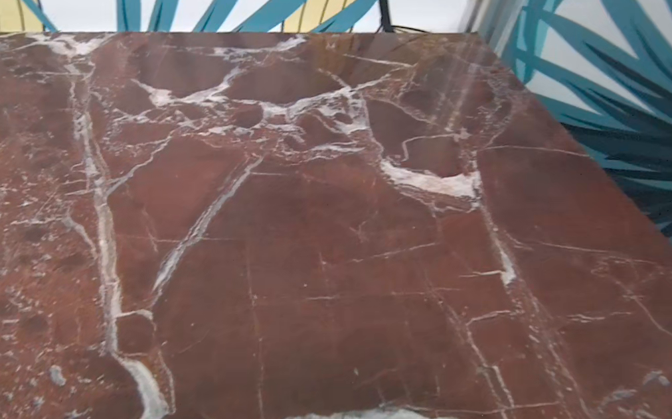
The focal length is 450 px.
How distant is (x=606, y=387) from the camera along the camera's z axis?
0.234m

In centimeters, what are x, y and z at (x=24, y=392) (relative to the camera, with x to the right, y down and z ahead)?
(-13.0, 7.2, 16.8)

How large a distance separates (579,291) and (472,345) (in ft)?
0.253

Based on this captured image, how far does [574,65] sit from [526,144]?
0.108 m

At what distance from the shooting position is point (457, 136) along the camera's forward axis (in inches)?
13.72

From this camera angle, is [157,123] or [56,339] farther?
[157,123]

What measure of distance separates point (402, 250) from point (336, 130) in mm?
105

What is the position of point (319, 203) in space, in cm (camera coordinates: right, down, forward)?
(-1.3, -0.4, 27.6)

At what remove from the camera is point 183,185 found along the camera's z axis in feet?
0.862

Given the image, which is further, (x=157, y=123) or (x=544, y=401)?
(x=157, y=123)

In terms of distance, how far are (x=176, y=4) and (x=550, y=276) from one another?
0.358 meters

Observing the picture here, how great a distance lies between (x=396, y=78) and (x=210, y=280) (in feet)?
0.797

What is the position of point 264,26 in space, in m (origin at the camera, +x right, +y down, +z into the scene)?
(-0.073, -0.168, 0.431)

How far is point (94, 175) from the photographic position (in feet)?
0.831

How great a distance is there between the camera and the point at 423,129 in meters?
0.347

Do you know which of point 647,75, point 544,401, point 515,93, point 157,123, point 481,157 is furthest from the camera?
point 515,93

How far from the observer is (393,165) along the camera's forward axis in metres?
0.313

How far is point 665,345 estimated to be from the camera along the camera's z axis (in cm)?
25.8

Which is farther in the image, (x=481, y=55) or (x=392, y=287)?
(x=481, y=55)

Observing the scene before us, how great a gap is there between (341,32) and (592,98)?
224 mm

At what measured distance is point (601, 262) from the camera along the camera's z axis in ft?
0.947

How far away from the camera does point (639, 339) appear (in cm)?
25.7

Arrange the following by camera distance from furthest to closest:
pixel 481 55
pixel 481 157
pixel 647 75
pixel 481 55, pixel 647 75, pixel 481 157
